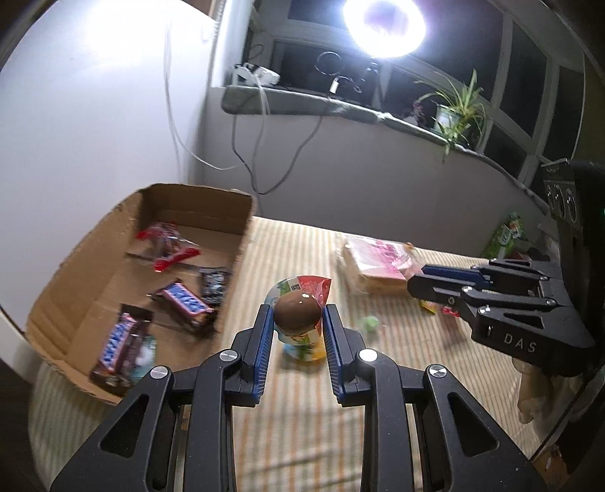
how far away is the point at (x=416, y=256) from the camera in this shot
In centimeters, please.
29.2 centimeters
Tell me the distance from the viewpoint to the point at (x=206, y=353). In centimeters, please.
17.3 centimeters
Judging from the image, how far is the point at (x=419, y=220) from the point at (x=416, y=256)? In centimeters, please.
51.7 centimeters
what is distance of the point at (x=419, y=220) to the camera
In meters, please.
0.724 meters
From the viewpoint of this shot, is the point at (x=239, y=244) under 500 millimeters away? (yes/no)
Yes
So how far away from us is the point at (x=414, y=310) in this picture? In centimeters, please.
26.4 centimeters
